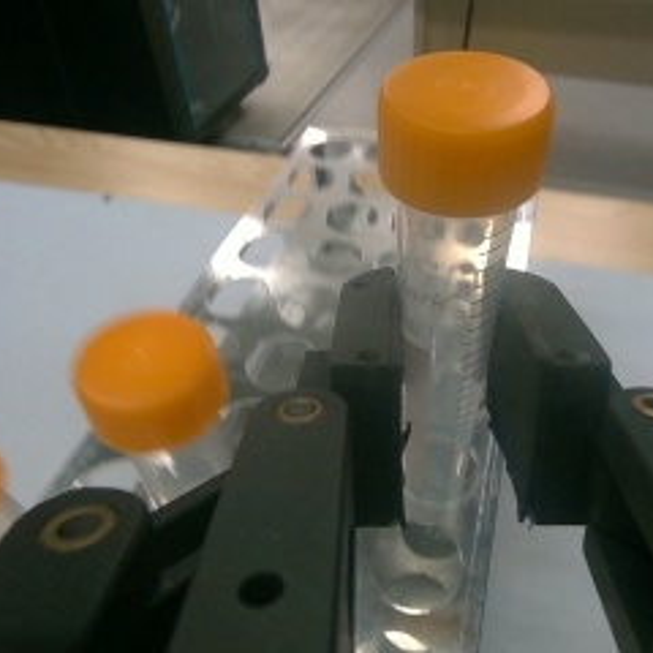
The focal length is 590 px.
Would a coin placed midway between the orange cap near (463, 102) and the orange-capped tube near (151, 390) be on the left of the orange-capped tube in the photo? no
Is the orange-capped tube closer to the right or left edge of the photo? left
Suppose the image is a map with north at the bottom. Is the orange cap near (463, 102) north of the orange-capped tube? no
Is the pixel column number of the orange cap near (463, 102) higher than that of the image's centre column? yes
